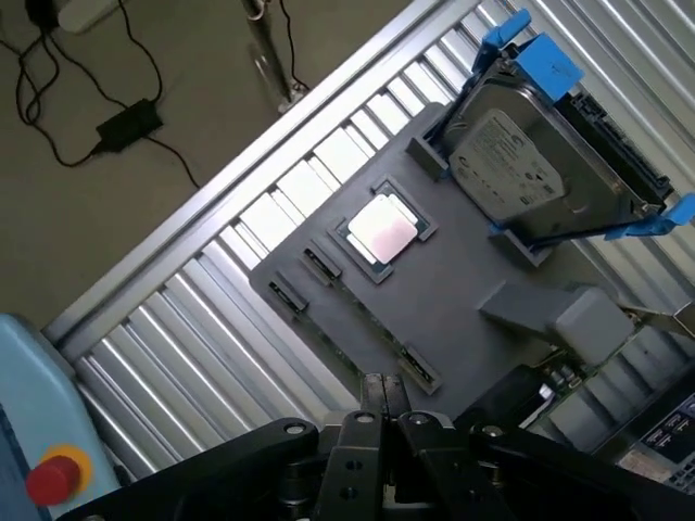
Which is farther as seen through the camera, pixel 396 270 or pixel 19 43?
pixel 19 43

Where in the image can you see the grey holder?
[456,294]

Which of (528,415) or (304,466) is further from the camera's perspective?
(528,415)

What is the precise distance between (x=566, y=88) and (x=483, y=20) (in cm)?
20.8

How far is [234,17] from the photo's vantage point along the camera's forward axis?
1.176 m

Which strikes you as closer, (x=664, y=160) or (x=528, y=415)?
(x=528, y=415)

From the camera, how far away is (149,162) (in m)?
1.173

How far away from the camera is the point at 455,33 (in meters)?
0.347

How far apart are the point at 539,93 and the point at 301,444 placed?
17.6cm

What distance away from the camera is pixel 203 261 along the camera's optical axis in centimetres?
34.9

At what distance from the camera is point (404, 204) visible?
0.327m

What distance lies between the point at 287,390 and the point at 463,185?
0.212m

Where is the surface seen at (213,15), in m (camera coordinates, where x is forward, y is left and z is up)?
(1.177, 0.370, 0.696)

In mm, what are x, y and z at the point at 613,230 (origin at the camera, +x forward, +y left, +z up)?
(215, -135, 18)

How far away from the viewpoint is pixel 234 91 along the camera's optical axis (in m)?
1.170

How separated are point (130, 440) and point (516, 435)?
34.1cm

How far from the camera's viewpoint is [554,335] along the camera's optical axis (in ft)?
0.687

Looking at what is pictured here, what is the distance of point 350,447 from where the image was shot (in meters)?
0.092
